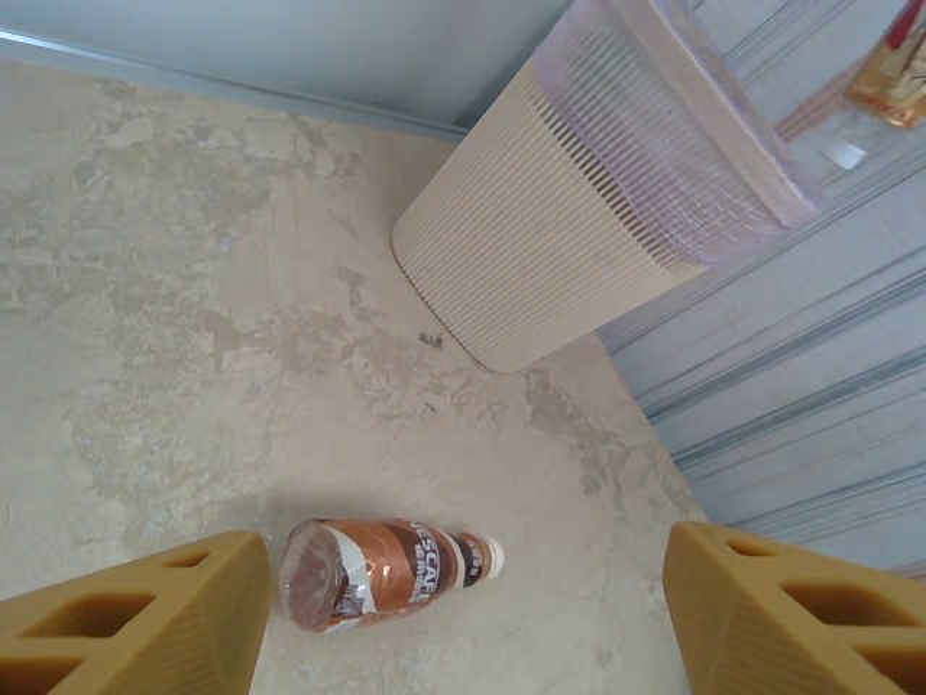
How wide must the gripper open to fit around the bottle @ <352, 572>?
Around 5 cm, I'd say.
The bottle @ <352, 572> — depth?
Looks like 29 cm.
